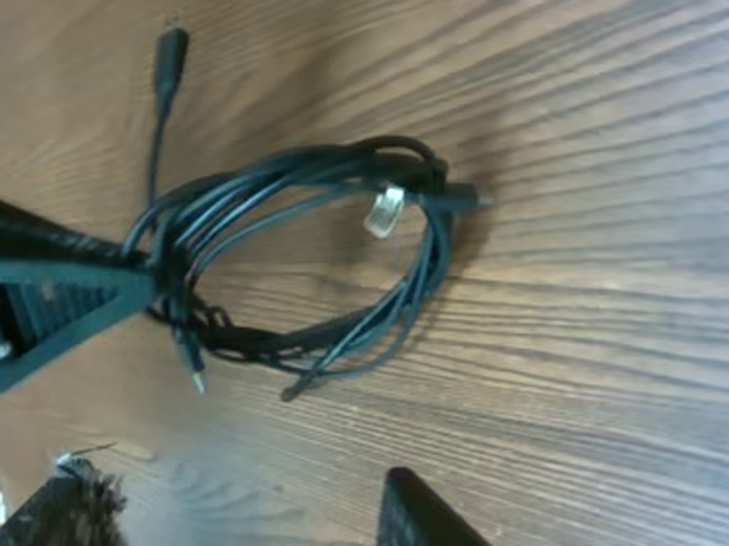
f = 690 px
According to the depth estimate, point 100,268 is 25 cm from the camera.
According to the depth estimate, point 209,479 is 53 cm from the camera.
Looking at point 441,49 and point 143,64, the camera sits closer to point 441,49.
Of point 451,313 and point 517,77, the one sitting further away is point 451,313.
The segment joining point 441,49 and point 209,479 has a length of 37 cm.
